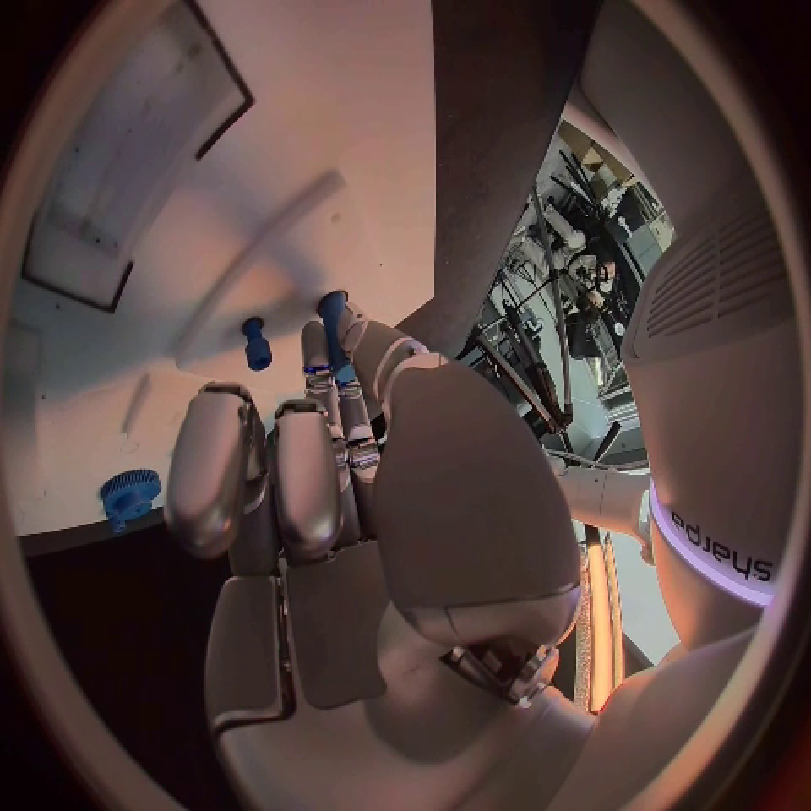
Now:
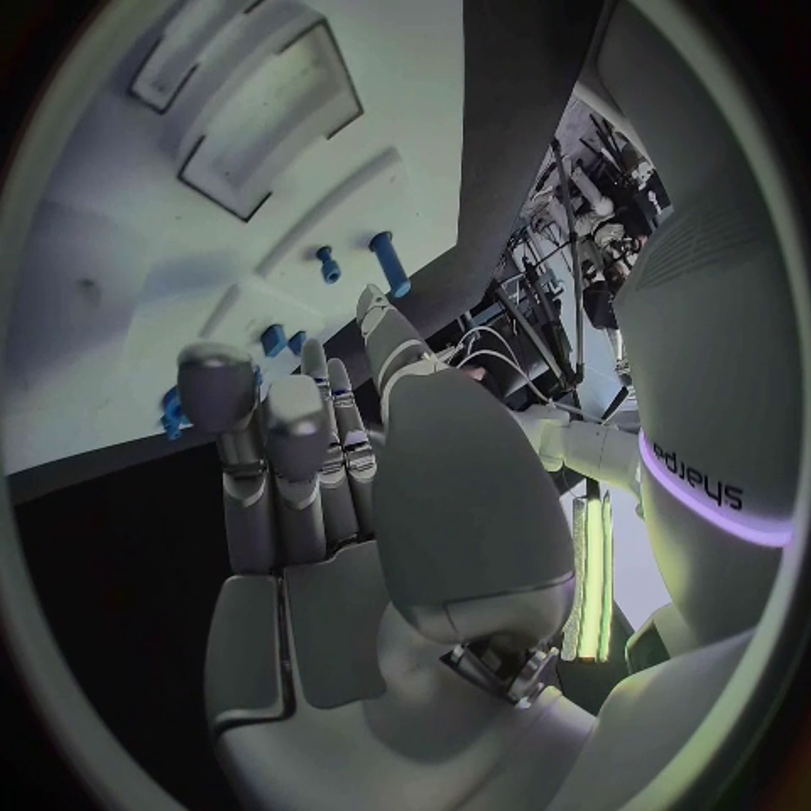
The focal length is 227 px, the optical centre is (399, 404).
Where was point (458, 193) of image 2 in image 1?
[433, 235]
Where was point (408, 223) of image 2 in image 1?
[368, 277]
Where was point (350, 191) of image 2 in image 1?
[274, 241]
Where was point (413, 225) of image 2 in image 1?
[376, 279]
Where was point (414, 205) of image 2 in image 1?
[375, 253]
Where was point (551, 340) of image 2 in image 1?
[537, 383]
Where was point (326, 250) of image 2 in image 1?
[255, 323]
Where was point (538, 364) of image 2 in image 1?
[522, 404]
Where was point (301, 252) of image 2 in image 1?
[221, 329]
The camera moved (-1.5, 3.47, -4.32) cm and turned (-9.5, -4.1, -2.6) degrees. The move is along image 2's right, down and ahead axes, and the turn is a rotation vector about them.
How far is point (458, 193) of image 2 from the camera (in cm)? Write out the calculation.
Match in image 1: (433, 235)
Lens distortion: too large to triangulate
Depth by eye ≈ 17.3 cm
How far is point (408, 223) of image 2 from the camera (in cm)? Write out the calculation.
Match in image 1: (368, 277)
Lens distortion: too large to triangulate
Depth by eye ≈ 17.7 cm
